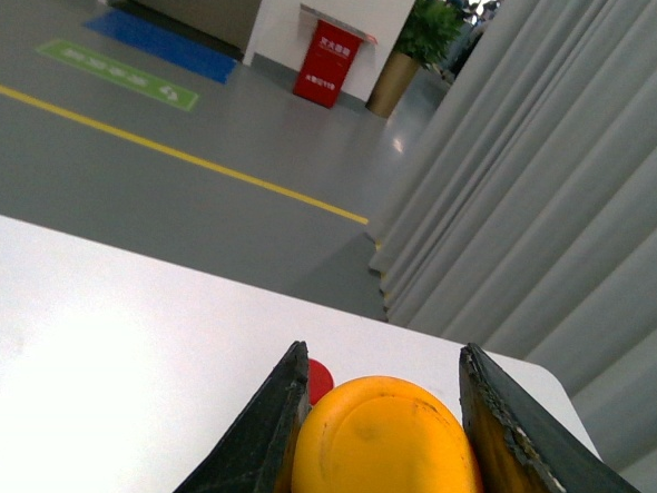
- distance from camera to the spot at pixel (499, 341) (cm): 103.8
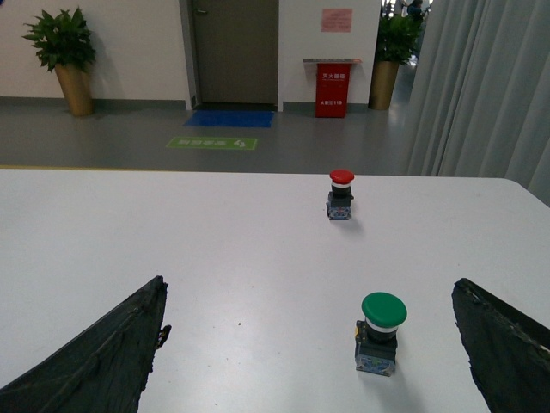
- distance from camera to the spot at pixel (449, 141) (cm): 139.2
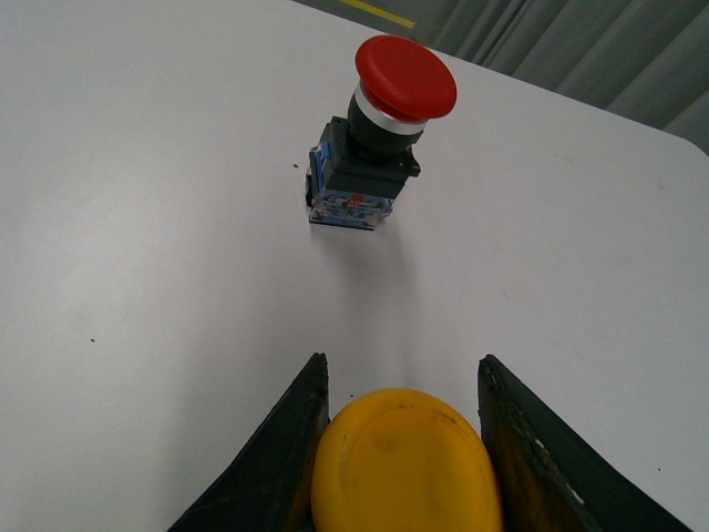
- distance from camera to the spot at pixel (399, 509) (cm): 7.2
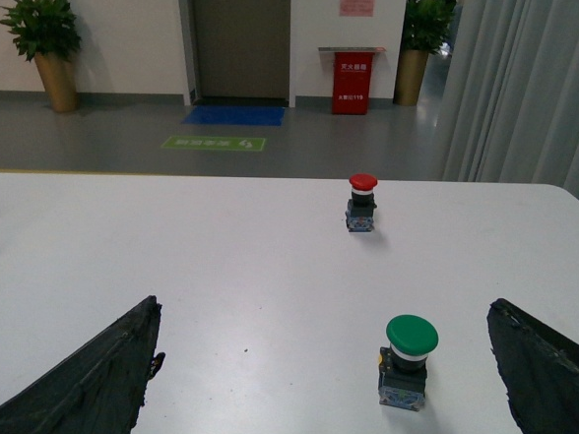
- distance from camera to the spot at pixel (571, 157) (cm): 107.3
